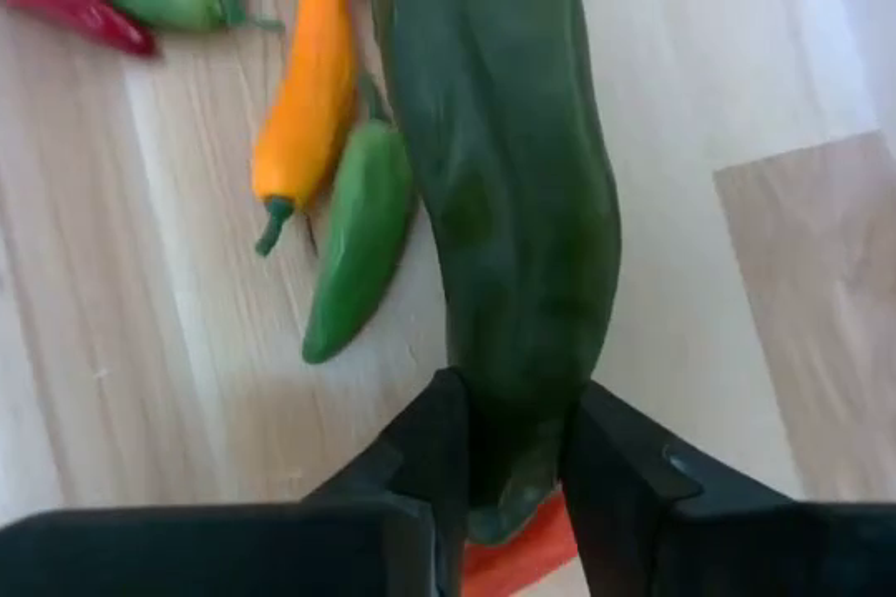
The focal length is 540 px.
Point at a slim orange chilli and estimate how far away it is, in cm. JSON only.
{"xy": [307, 108], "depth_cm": 11.8}
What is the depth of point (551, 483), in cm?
9.9
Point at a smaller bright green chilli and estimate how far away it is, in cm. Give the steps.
Position in the image: (355, 241)
Opposite edges: (329, 217), (409, 234)
Size in pixels = √((409 - 329)² + (234 - 217)²) = 82 px
Real size ≈ 1.8 cm
Distance = focal length · real size / size in pixels = 540 · 1.8 / 82 = 11.9 cm
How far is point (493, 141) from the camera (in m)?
0.077
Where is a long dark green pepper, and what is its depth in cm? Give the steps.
Position in the image: (518, 232)
Opposite edges: (442, 272), (620, 240)
Size in pixels = √((620 - 442)² + (272 - 240)²) = 181 px
Real size ≈ 2.9 cm
Distance = focal length · real size / size in pixels = 540 · 2.9 / 181 = 8.7 cm
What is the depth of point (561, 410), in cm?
9.2
